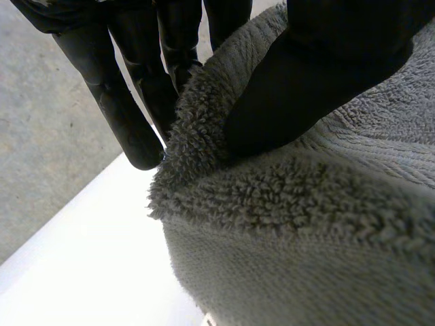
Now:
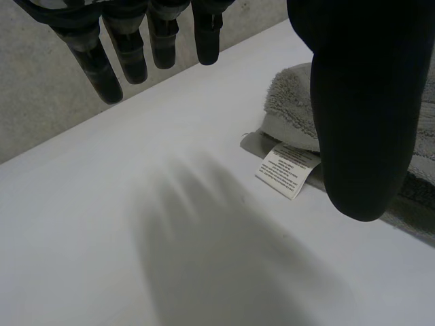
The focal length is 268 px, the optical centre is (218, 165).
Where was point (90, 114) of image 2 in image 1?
[92, 175]
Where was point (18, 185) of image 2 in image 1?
[20, 289]
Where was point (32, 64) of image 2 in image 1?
[12, 137]
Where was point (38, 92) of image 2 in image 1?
[26, 167]
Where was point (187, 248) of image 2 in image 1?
out of view
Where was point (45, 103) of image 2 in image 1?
[37, 178]
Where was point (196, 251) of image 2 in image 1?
out of view
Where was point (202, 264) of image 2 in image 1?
out of view
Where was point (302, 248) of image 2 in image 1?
out of view
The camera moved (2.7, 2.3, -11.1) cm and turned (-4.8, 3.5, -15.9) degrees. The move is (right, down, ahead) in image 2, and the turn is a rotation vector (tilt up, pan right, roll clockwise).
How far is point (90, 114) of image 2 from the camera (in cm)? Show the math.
In image 1: (92, 175)
Lens distortion: small
With the camera's turn undone = (92, 175) rotated by (4.8, -3.5, 15.9) degrees = (76, 114)
Parallax in x = 76 − 90 = -14 px
Pixels from centre = 76 − 218 = -142 px
Depth = (focal length × move right − pixels from centre × move ahead) ÷ parallax = (268 × 2.7 − (-142) × (-11.1)) ÷ (-14) = (723.6 − 1576.2) ÷ (-14) = -852.6 ÷ (-14) = 60.9 cm
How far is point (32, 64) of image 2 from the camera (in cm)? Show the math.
In image 1: (12, 137)
Lens distortion: small
With the camera's turn undone = (12, 137) rotated by (4.8, -3.5, 15.9) degrees = (0, 50)
Parallax in x = 0 − 32 = -32 px
Pixels from centre = 0 − 218 = -218 px
Depth = (focal length × move right − pixels from centre × move ahead) ÷ parallax = (268 × 2.7 − (-218) × (-11.1)) ÷ (-32) = (723.6 − 2419.8) ÷ (-32) = -1696.2 ÷ (-32) = 53.0 cm
